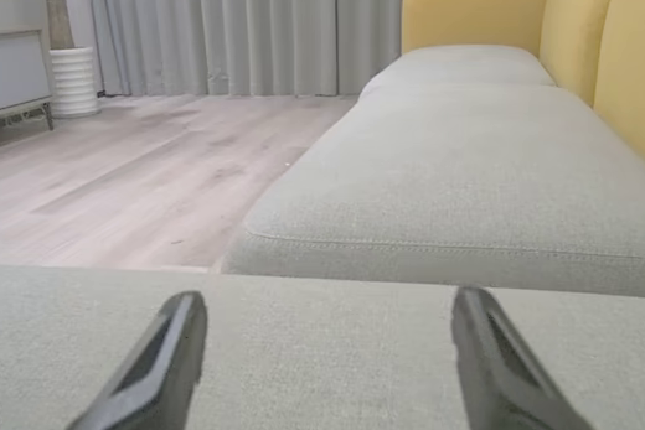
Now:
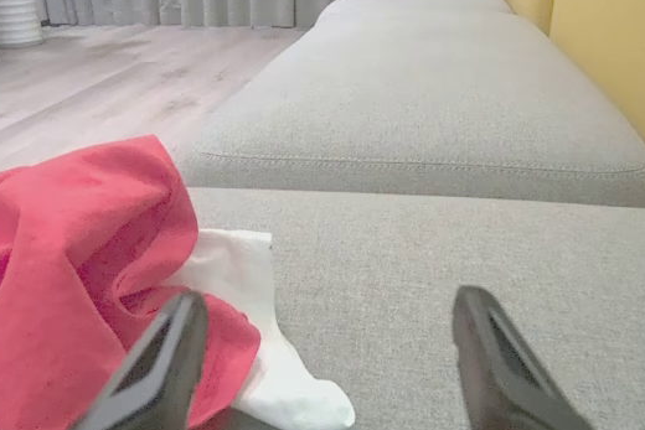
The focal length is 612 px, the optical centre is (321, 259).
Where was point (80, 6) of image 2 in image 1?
[133, 78]
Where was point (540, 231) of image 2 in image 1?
[604, 333]
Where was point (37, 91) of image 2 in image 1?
[92, 159]
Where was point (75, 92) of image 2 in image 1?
[127, 161]
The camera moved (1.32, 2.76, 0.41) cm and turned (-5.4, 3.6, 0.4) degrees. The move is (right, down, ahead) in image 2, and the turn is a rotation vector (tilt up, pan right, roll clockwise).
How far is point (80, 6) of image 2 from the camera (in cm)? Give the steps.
Same point in image 1: (133, 78)
Lens distortion: small
Corrected for the turn = (133, 78) rotated by (5.4, -3.6, -0.4) degrees = (81, 10)
Disparity in y = 10 - 6 = 4 px, too small to triangulate
Estimated depth ≈ 400.2 cm
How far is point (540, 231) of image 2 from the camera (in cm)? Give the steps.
Same point in image 1: (604, 333)
Lens distortion: small
Corrected for the turn = (604, 333) rotated by (5.4, -3.6, -0.4) degrees = (557, 272)
Disparity in y = 272 - 231 = 41 px
Pixels from centre = 272 - 259 = 13 px
Depth = (focal length * move down - pixels from centre * move ahead) / disparity = (612 * 2.76 - 13 * 0.41) / 41 = (1689.12 - 5.33) / 41 = 1683.79 / 41 = 41.1 cm
